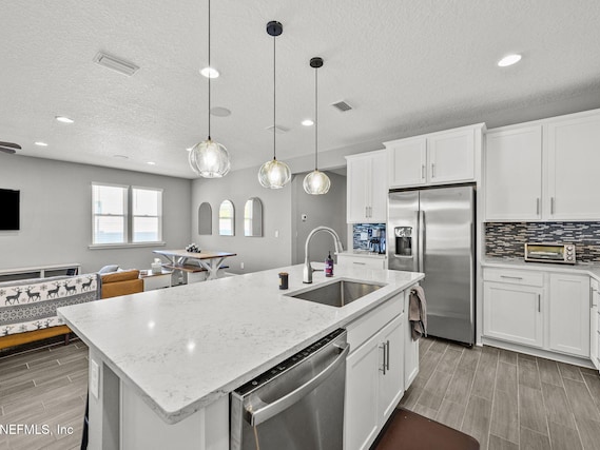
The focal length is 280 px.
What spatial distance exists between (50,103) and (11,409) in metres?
2.82

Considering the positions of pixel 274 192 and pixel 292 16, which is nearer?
pixel 292 16

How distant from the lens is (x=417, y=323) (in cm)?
219

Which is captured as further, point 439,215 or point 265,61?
point 439,215

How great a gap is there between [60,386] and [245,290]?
6.36ft

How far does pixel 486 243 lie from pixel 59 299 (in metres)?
4.90

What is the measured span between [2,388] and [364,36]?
155 inches

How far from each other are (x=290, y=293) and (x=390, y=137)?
3.20 metres

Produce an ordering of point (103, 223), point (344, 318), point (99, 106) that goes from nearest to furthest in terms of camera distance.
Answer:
point (344, 318) → point (99, 106) → point (103, 223)

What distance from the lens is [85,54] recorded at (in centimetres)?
211

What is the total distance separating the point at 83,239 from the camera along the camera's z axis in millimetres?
5841

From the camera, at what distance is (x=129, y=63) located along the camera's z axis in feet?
7.31

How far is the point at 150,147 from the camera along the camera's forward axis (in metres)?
4.59

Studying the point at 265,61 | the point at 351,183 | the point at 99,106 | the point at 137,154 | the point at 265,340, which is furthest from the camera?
the point at 137,154

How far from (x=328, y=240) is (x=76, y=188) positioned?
18.1 ft

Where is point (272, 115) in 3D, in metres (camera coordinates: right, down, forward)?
(-0.33, -1.30, 3.36)

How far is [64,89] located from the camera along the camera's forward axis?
262cm

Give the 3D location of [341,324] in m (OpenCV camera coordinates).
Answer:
(0.18, 0.44, 1.27)

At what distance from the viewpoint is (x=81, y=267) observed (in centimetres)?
576

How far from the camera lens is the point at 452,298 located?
10.4ft

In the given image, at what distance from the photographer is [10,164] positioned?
4.97 metres

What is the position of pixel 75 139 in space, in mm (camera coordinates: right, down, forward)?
(-3336, -1268, 4162)

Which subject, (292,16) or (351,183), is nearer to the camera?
(292,16)
